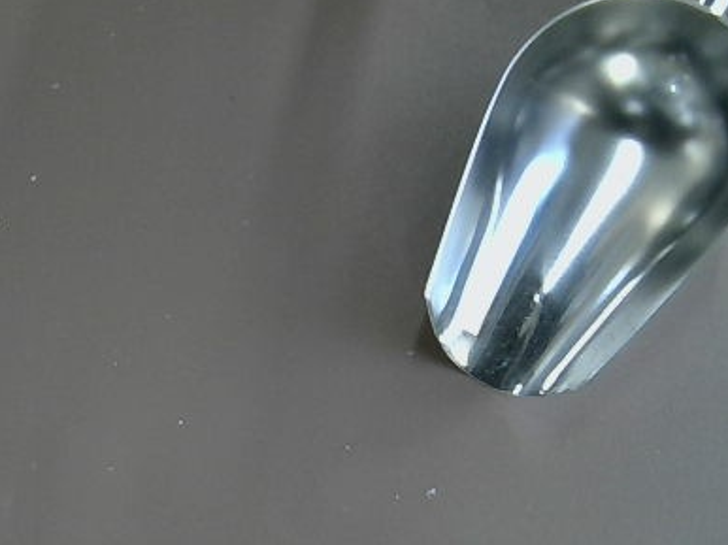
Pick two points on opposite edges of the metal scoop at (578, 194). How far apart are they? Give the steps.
Actual size ≈ 14.6 cm
Edge pixels: (449, 353), (723, 17)
Size in pixels = √((723 - 449)² + (353 - 17)²) = 434 px
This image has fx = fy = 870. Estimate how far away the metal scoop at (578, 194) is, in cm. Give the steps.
Distance from the camera = focal length · actual size / size in pixels = 870 · 14.6 / 434 = 29.3 cm
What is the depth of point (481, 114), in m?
0.353
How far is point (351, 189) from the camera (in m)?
0.352
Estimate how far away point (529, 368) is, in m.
0.321
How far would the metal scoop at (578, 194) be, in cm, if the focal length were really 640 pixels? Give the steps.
Distance from the camera = focal length · actual size / size in pixels = 640 · 14.6 / 434 = 21.5 cm
